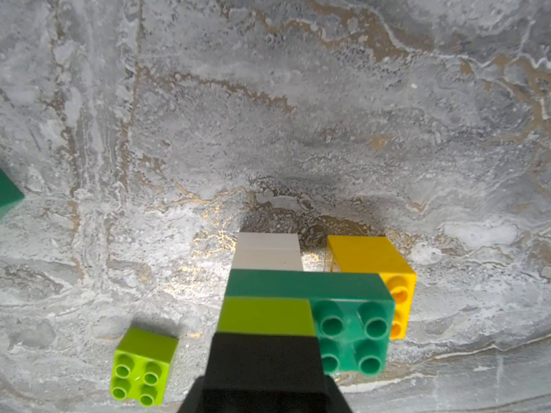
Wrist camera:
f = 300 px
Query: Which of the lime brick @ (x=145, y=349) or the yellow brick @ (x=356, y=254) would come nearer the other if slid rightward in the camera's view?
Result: The lime brick
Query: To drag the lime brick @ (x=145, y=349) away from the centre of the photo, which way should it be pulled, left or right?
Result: Left
